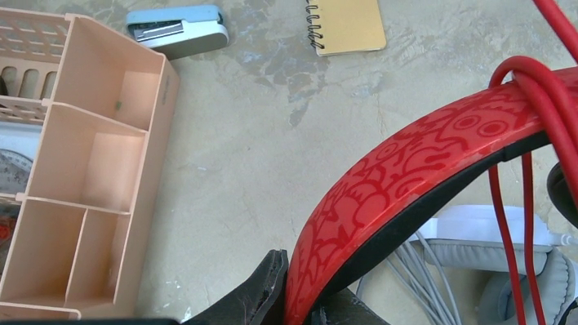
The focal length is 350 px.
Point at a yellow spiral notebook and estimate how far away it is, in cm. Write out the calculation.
Position in the image: (345, 24)
Endpoints: (308, 28), (382, 21)
Apparent span = √((382 - 308)² + (28 - 21)²) = 74 px
True span ≈ 8.7 cm
Depth = focal length · true span / apparent span = 350 · 8.7 / 74 = 41.1 cm
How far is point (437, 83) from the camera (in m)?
0.402
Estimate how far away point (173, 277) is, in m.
0.351
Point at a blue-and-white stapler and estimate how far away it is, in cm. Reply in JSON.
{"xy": [182, 31], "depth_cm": 37.3}
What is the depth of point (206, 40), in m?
0.380
